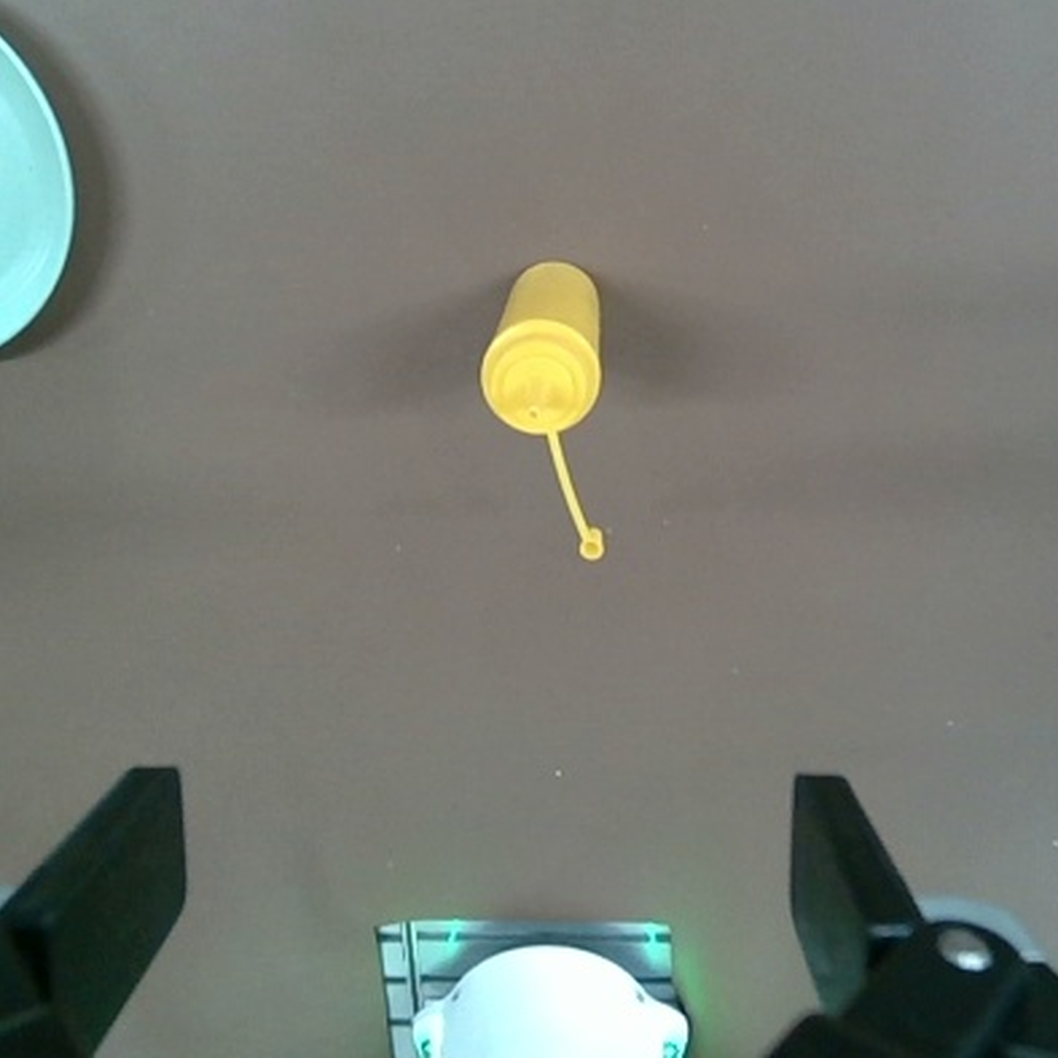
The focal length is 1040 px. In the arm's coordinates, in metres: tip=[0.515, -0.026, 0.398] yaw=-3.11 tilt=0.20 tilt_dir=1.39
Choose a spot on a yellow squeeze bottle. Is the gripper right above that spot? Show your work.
Yellow squeeze bottle: at (543, 358)
Going straight down, the gripper lands at: (556, 370)
Offset right in the image ≈ -0.005 m
Offset up in the image ≈ 0.004 m
Image right, in the arm's axes = (cos(yaw), sin(yaw)) = (cos(-3.11), sin(-3.11)) = (-1.000, -0.032)
Image up, in the arm's axes = (-sin(yaw), cos(yaw)) = (0.032, -1.000)
Move = offset right × image right + offset up × image up = -0.005 × (-1.000, -0.032) + 0.004 × (0.032, -1.000) = (0.005, -0.004) m
Target = tip + move = (0.515, -0.026) + (0.005, -0.004) = (0.520, -0.030) m
Length of the move = √(0.005² + (-0.004)²) = 0.006 m
Lined up (within 0.02 m)? 0.006 < 0.02, so yes
